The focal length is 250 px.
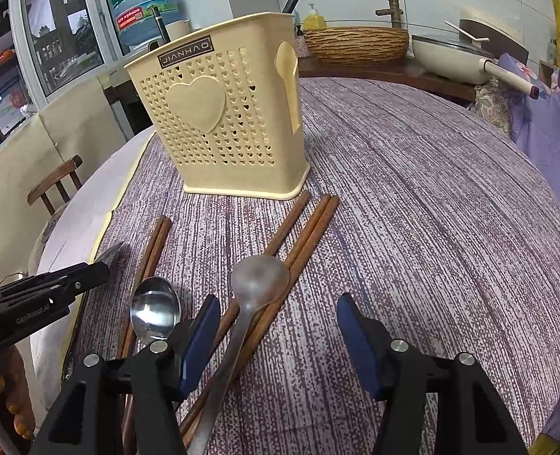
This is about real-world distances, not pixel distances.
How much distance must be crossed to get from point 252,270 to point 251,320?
0.102 ft

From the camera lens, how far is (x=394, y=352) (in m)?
0.068

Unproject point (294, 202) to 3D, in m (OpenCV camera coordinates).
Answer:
(0.012, -0.021, 0.212)

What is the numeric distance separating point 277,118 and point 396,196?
0.390 feet

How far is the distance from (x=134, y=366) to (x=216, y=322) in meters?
0.048

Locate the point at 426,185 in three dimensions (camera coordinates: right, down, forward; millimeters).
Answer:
(138, -41, 200)

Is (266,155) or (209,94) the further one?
(266,155)

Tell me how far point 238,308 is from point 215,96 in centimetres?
14.9

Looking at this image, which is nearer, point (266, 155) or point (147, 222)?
point (266, 155)

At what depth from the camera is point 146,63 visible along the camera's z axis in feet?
0.470

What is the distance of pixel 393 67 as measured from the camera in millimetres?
604

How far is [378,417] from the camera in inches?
3.49

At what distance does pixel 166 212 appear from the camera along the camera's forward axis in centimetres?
23.7

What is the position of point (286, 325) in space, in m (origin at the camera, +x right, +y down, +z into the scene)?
(0.004, 0.058, 0.137)

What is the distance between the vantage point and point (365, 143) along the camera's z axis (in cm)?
26.5

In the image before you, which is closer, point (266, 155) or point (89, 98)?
point (266, 155)

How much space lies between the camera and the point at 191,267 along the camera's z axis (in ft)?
0.591

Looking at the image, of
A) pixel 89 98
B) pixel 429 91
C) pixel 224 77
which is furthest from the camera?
pixel 89 98

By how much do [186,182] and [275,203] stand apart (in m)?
0.105

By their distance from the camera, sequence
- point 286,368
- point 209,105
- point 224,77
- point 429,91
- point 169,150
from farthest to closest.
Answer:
point 429,91 → point 169,150 → point 209,105 → point 224,77 → point 286,368

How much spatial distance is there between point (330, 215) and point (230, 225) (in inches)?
3.29

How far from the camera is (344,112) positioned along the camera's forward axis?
1.134 feet

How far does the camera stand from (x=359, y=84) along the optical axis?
45.7 centimetres
